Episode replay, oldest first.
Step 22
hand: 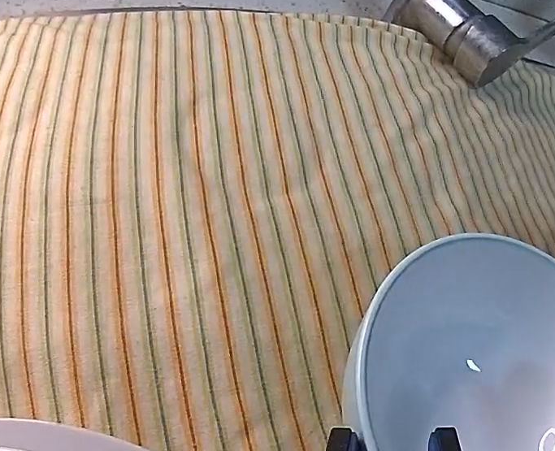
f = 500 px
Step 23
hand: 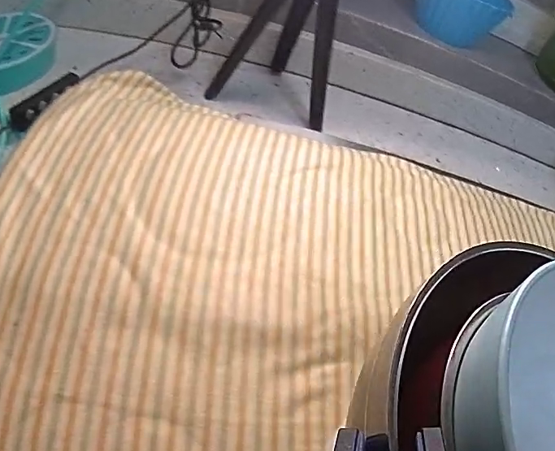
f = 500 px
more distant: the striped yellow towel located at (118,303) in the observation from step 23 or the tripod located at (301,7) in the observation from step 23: the tripod
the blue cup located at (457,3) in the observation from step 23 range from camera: 461mm
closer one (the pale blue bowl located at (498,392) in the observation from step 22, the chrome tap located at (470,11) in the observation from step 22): the pale blue bowl
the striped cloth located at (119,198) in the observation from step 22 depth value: 192mm
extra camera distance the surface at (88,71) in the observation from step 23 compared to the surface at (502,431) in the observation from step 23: 363mm
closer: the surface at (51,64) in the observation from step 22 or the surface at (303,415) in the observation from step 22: the surface at (303,415) in the observation from step 22
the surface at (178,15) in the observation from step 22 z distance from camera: 267mm
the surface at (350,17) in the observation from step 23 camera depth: 491mm
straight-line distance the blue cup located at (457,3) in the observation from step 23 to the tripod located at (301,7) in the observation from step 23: 165mm
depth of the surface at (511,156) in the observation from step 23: 552mm
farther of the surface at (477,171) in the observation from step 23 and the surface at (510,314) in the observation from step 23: the surface at (477,171) in the observation from step 23
